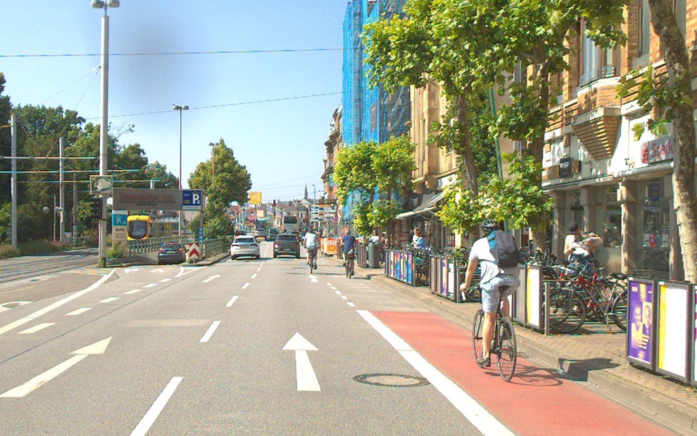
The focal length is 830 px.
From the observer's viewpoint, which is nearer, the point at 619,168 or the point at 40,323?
the point at 40,323

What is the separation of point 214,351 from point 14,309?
953 centimetres

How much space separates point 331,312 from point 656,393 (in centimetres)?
981

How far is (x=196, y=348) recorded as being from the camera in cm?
1175

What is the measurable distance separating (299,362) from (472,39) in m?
8.73

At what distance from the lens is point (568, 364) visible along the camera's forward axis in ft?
34.1

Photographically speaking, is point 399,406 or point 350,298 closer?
point 399,406

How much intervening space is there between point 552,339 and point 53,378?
7.08 meters

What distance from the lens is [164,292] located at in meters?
24.5

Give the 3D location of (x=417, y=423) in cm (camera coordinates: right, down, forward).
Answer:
(59, 168, 714)

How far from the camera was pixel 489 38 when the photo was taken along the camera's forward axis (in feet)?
54.4

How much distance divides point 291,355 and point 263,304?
808 centimetres

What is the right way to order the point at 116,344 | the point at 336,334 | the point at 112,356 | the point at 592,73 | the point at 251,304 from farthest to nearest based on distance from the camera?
the point at 592,73, the point at 251,304, the point at 336,334, the point at 116,344, the point at 112,356

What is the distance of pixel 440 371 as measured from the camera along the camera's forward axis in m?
9.97

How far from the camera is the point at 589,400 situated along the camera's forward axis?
8413 millimetres

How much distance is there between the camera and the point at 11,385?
29.4 feet

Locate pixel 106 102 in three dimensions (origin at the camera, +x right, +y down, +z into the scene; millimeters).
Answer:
(-12155, -5557, 41267)

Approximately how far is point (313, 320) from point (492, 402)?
7668 millimetres

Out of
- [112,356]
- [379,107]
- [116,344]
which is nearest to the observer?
[112,356]

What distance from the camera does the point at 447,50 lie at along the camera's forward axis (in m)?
17.8

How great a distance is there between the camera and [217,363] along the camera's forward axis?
10.4 metres

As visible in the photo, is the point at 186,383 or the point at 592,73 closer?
the point at 186,383

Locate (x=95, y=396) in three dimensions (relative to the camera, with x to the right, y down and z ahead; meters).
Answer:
(-2.55, 1.71, 8.23)
